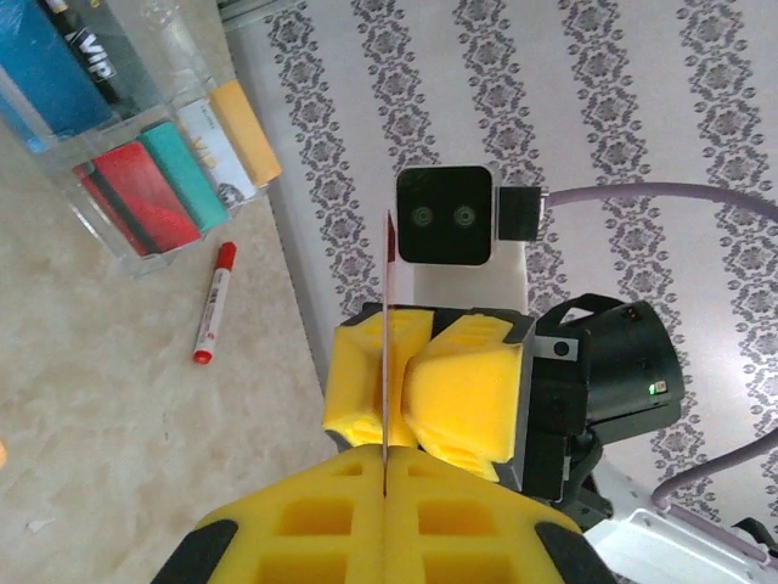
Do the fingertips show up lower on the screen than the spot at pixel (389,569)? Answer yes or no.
no

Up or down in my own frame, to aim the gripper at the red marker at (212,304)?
down

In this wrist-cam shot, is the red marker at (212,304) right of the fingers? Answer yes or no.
no

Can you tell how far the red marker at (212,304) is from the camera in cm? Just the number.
45.6

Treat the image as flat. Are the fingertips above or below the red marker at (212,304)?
below

